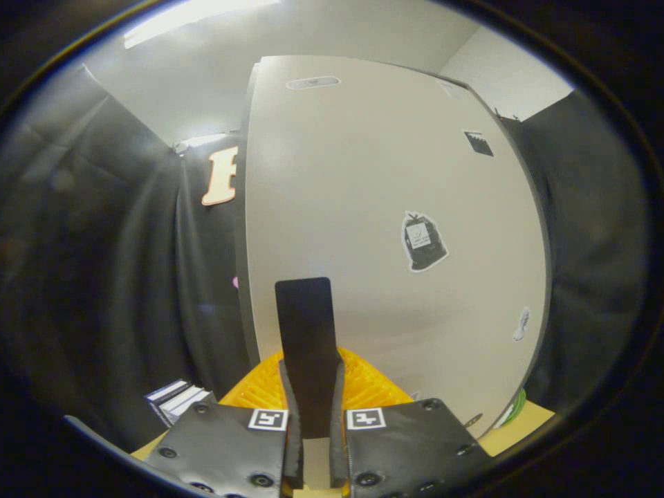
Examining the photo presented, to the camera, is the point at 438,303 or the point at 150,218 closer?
the point at 438,303

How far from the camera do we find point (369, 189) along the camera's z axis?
0.561 feet

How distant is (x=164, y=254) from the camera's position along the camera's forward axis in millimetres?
651

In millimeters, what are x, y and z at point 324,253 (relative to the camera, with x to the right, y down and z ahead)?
(-5, 4, 160)

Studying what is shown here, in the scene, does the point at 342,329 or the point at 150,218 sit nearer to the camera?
the point at 342,329

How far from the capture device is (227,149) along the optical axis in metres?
0.870

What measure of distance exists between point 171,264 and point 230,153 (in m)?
0.591

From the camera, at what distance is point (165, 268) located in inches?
25.13

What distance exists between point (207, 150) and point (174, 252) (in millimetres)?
582

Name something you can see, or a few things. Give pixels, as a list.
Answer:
- flat dark strip (304, 346)

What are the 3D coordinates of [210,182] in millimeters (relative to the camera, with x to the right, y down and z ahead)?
(-495, -323, 804)

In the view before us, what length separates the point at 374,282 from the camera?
158 millimetres

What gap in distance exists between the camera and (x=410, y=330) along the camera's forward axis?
0.152 m

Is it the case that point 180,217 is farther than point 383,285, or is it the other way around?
point 180,217

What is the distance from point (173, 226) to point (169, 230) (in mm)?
36

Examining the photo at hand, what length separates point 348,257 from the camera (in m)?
0.160

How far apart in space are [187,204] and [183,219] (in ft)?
0.242

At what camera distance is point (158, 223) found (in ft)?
2.195
